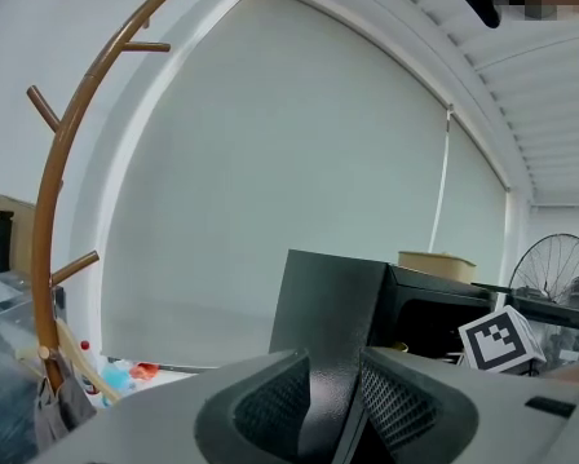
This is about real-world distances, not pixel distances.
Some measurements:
What is the direct line distance between the point at (455, 91) and the point at (503, 167)?

48.9 inches

Is the point at (503, 167) set back farther from the camera than the point at (455, 91)? (yes/no)

yes

Compare the point at (412, 264) with the point at (189, 273): which one is closer to the camera?

the point at (412, 264)

